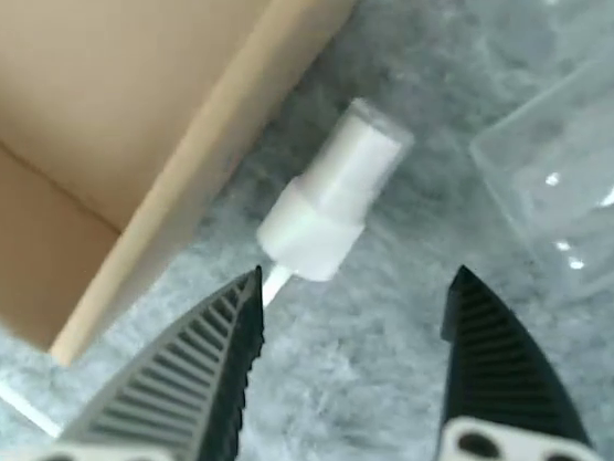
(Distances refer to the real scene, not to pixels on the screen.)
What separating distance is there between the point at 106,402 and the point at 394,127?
0.09m

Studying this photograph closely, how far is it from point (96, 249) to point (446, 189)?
3.71 inches

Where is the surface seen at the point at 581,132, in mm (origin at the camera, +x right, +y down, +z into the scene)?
(67, -24, 122)

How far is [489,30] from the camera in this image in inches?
4.62

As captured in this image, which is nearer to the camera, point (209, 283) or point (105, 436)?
point (105, 436)

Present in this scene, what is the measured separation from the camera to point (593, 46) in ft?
0.38

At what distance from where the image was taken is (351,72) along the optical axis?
4.88 inches

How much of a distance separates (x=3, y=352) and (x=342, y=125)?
0.435 ft

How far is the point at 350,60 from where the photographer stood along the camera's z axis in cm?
12.3

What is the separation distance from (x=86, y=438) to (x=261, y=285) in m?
0.05

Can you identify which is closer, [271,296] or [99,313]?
[99,313]

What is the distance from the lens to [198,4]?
0.12m

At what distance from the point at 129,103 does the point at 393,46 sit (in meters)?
0.07

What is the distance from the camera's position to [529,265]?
0.13 metres

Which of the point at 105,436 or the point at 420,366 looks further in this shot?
the point at 420,366

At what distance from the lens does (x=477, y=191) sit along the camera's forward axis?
129 mm

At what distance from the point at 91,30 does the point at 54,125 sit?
0.03 meters

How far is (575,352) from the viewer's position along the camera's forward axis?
139 mm

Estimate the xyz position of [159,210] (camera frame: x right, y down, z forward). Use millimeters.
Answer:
(-25, -3, 85)

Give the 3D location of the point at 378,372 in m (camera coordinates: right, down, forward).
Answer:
(0.021, 0.042, 0.149)

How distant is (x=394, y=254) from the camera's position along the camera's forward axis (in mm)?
137
